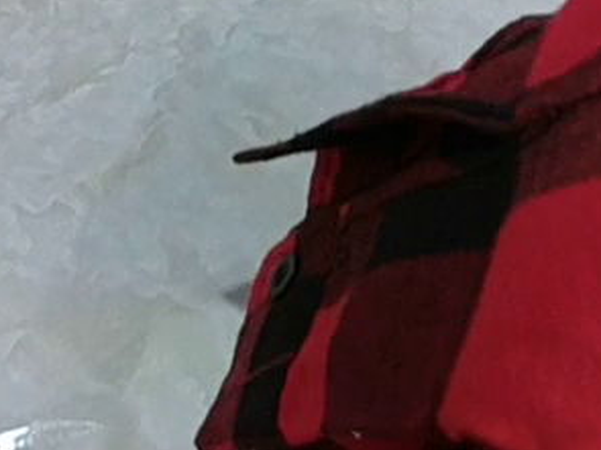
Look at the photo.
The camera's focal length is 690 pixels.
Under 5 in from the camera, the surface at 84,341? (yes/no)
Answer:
no
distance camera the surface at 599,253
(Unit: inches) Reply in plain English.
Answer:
Depth: 3.3 in.
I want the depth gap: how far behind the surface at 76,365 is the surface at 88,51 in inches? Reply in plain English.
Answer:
by 3.1 in
